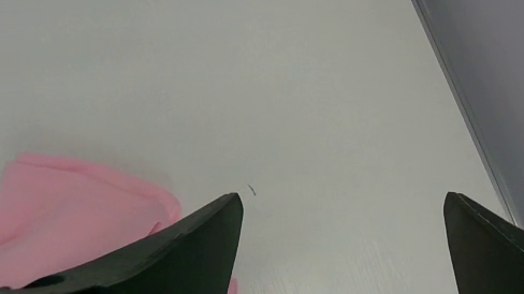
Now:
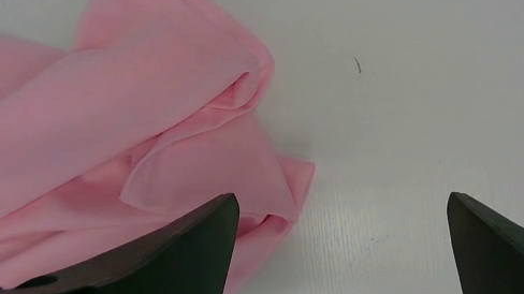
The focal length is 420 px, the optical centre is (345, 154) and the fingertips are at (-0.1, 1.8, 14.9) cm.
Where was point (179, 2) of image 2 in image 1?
[85, 178]
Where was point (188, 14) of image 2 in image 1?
[95, 185]
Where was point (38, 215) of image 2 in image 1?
out of view
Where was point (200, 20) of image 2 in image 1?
[107, 187]
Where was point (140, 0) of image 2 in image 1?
[46, 185]
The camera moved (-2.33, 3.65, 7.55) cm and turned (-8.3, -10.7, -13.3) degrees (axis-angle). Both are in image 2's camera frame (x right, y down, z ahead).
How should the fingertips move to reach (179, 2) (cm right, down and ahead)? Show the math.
Match in image 1: (85, 178)
Lens distortion: small
Without the rotation = (85, 178) rotated by (8.3, 10.7, 13.3) degrees = (189, 71)
Disparity in y = 71 - 2 = 69 px
Pixels from centre = 71 - 154 = -83 px
Depth = (focal length * move down - pixels from centre * move ahead) / disparity = (420 * 3.65 - (-83) * 7.55) / 69 = (1533 - (-626.65)) / 69 = 2159.65 / 69 = 31.3 cm
Right of the camera = (x - centre x) * depth / focal length = (179 - 345) * 31.3 / 420 = -12.4 cm
Down from the camera = (y - centre y) * depth / focal length = (2 - 154) * 31.3 / 420 = -11.3 cm
Offset = (right, down, depth) - fingertips = (-12.4, -11.3, 31.3) - (-0.1, 1.8, 14.9) = (-12.3, -13.1, 16.4) cm
Between the fingers? no
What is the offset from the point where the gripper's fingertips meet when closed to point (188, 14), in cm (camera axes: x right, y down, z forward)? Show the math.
Match in image 1: (95, 185)
Lens distortion: small
Without the rotation = (95, 185) rotated by (8.3, 10.7, 13.3) degrees = (196, 79)
Disparity in y = 79 - 14 = 65 px
Pixels from centre = 79 - 154 = -75 px
Depth = (focal length * move down - pixels from centre * move ahead) / disparity = (420 * 3.65 - (-75) * 7.55) / 65 = (1533 - (-566.25)) / 65 = 2099.25 / 65 = 32.3 cm
Right of the camera = (x - centre x) * depth / focal length = (188 - 345) * 32.3 / 420 = -12.1 cm
Down from the camera = (y - centre y) * depth / focal length = (14 - 154) * 32.3 / 420 = -10.8 cm
Offset = (right, down, depth) - fingertips = (-12.1, -10.8, 32.3) - (-0.1, 1.8, 14.9) = (-12.0, -12.6, 17.4) cm
Between the fingers? no
